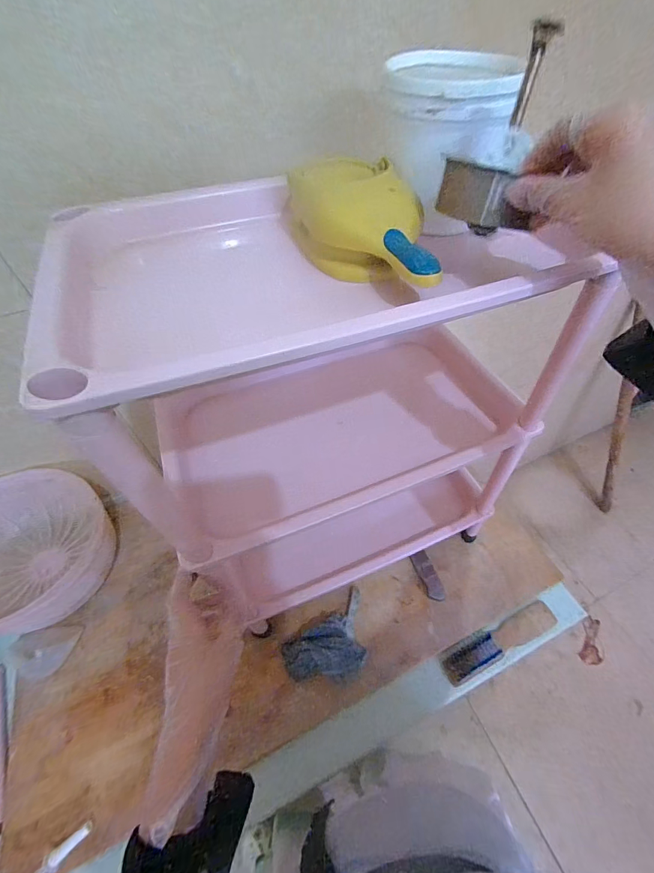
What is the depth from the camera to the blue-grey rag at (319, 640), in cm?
57.4
